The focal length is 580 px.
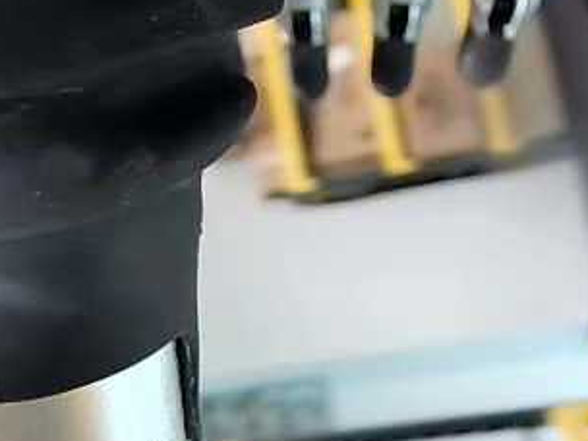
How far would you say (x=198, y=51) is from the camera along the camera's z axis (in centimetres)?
6.1

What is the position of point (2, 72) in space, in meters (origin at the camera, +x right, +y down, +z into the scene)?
(-0.024, -0.012, 0.048)

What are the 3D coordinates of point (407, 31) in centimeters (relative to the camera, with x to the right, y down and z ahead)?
(3.1, -5.1, 15.2)

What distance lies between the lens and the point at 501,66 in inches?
6.06

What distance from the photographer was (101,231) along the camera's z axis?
6.3cm

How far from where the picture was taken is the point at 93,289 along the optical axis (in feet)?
0.22

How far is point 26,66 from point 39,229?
1.8 centimetres

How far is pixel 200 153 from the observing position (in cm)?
6.4

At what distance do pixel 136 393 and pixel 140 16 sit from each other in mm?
46

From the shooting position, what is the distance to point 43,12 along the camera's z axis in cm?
4.7

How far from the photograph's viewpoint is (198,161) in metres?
0.06

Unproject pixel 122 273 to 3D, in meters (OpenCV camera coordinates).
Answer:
(-0.019, 0.006, 0.068)

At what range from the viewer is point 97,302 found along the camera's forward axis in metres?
0.07

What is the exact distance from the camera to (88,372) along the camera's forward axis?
0.233ft
